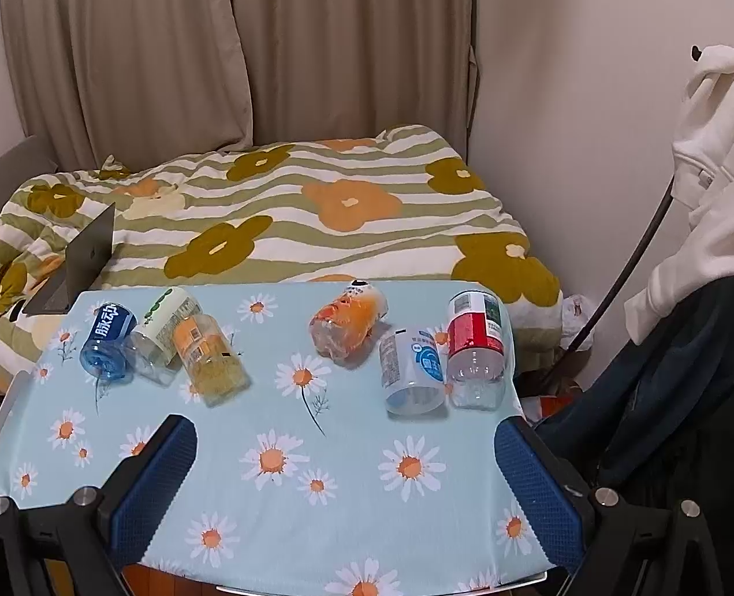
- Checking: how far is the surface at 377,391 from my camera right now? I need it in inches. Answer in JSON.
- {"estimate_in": 14.8}
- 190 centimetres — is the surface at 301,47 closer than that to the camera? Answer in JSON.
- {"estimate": true}
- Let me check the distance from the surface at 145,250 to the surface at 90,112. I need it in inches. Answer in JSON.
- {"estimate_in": 41.6}
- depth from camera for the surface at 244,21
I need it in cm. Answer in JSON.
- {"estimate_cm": 105.5}
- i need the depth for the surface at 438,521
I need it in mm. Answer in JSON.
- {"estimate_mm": 272}
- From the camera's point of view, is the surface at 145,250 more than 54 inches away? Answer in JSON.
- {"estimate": false}
